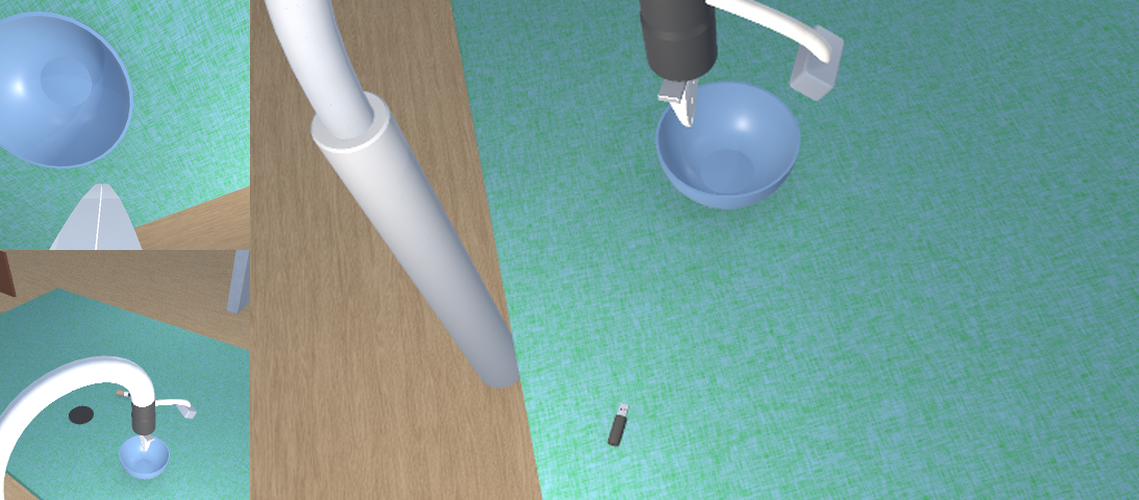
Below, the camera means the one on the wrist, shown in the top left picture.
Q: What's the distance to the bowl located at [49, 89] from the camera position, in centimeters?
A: around 26.6 cm
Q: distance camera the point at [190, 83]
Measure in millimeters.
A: around 267 mm
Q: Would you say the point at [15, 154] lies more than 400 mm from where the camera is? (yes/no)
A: no
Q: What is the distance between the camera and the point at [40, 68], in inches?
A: around 10.0 in
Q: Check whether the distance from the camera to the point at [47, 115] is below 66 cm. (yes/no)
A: yes
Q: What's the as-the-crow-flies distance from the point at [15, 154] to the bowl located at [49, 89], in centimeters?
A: around 8.4 cm
